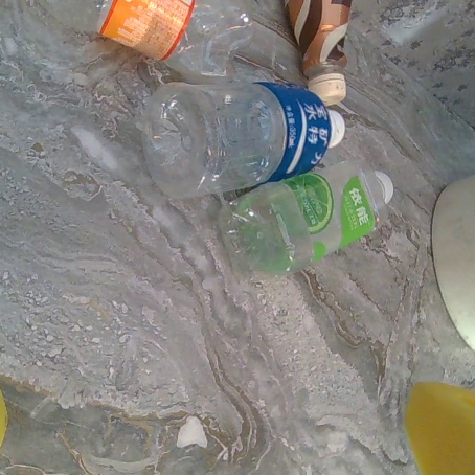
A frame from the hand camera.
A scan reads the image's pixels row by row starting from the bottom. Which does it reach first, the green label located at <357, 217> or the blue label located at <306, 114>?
the green label

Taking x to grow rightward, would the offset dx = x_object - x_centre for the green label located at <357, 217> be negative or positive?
positive

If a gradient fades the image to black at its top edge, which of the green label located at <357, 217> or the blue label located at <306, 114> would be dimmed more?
the blue label

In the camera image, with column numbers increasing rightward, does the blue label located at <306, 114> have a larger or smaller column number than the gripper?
larger

